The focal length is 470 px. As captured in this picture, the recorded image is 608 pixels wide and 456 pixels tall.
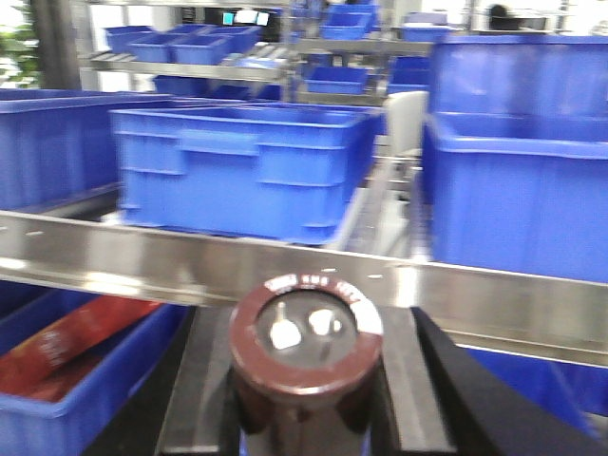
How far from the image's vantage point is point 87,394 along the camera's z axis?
0.894m

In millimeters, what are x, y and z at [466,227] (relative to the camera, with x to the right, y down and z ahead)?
(191, 19, 561)

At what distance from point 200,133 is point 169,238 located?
14.3 centimetres

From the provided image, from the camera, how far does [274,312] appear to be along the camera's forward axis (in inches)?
3.84

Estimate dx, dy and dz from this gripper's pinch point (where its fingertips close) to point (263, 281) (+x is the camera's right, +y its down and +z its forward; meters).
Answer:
(-0.053, 0.060, 0.484)

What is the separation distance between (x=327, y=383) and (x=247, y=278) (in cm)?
53.3

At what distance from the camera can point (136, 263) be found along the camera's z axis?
63.5 cm

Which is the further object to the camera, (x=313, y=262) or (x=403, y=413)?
(x=313, y=262)

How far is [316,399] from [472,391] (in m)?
0.028

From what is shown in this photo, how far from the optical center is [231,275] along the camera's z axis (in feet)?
1.991

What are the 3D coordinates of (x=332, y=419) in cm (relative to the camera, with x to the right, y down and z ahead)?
(0.5, 3.8, 8.8)

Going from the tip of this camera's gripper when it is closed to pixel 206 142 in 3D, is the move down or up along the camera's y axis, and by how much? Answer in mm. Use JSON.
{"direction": "up", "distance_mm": 121}

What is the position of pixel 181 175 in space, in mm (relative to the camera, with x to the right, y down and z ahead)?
(-164, -49, 632)

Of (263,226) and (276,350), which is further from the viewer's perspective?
(263,226)

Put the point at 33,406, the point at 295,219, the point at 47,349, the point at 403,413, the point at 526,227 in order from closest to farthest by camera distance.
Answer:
the point at 403,413, the point at 526,227, the point at 295,219, the point at 33,406, the point at 47,349

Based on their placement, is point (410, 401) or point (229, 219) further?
point (229, 219)

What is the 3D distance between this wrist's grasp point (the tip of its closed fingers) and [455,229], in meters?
0.480

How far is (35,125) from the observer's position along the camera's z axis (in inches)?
28.18

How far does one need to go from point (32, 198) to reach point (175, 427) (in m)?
0.756

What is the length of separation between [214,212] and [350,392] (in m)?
0.570

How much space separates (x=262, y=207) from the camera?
624mm

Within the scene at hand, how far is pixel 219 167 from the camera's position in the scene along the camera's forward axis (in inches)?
24.46

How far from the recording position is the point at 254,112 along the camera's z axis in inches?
37.20

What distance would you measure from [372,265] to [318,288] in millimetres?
481

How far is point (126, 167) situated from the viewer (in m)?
0.655

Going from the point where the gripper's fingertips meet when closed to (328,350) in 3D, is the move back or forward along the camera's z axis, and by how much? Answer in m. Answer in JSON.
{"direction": "back", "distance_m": 0.032}

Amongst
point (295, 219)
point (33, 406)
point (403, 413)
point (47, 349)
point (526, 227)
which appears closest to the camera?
point (403, 413)
